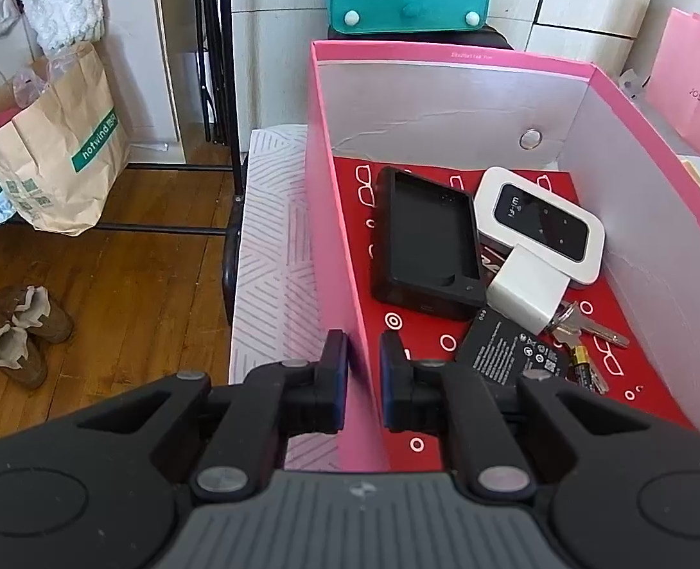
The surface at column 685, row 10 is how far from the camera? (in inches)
approx. 32.4 inches

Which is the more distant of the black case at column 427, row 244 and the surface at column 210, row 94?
the surface at column 210, row 94

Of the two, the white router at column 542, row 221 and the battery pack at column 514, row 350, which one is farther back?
the white router

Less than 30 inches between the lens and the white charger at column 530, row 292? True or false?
true

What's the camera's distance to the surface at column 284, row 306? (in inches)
approx. 10.9 inches

